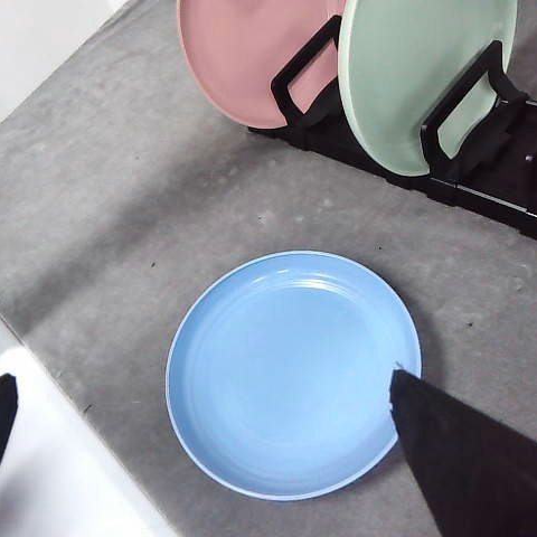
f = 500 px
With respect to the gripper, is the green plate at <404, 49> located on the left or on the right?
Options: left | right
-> right
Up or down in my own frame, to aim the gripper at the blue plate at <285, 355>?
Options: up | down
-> down
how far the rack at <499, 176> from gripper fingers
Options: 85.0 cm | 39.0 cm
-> 39.0 cm
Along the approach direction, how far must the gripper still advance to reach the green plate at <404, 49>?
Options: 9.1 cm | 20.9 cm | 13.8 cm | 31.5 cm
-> 31.5 cm
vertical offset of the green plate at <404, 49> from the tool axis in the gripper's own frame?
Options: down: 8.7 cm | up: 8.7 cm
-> up: 8.7 cm
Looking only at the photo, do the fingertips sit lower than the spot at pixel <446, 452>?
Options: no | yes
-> no
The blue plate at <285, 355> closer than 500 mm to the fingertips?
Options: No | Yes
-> Yes
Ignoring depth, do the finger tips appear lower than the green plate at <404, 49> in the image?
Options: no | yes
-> yes
